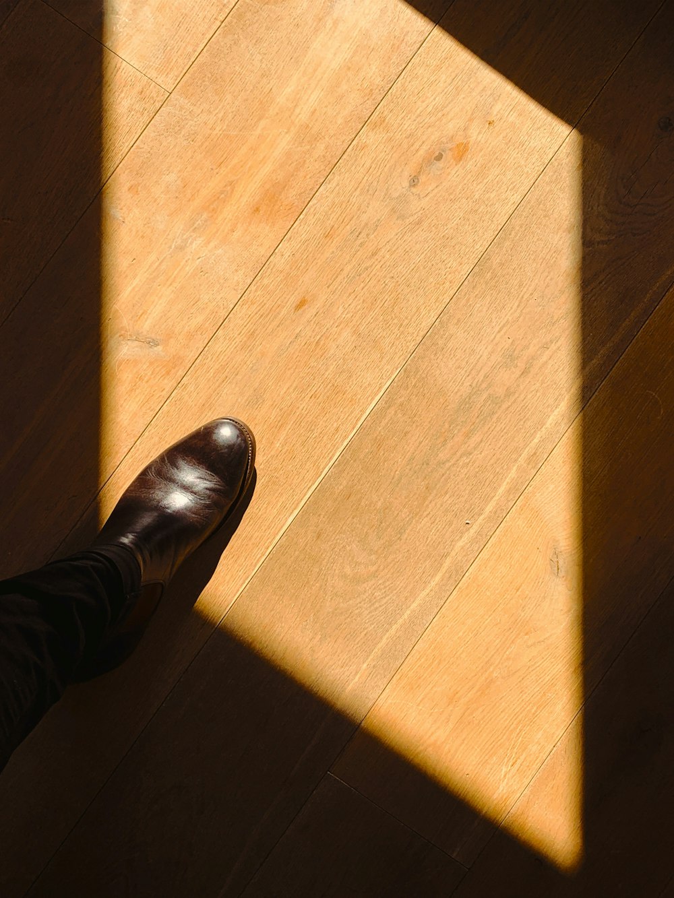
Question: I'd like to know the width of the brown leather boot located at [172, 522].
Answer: 8.9 cm

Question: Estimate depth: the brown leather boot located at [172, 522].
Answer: 95.8 cm

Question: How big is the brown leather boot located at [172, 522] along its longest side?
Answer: 29.0 cm

